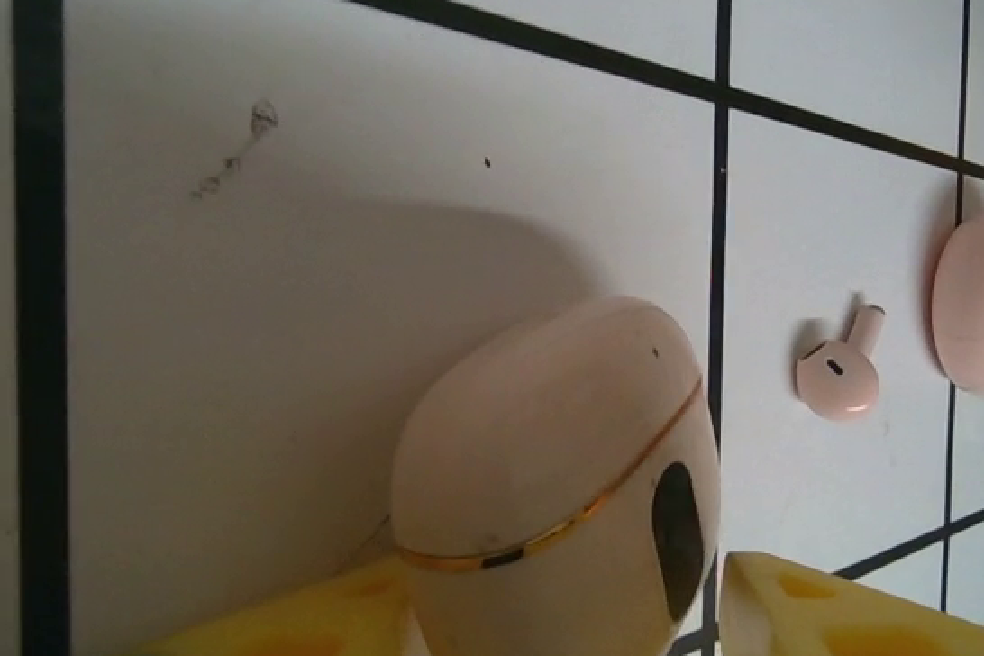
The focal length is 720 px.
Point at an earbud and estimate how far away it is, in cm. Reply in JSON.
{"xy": [838, 386], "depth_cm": 14.2}
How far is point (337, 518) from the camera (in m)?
0.088
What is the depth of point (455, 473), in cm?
7.0
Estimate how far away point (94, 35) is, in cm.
7.0
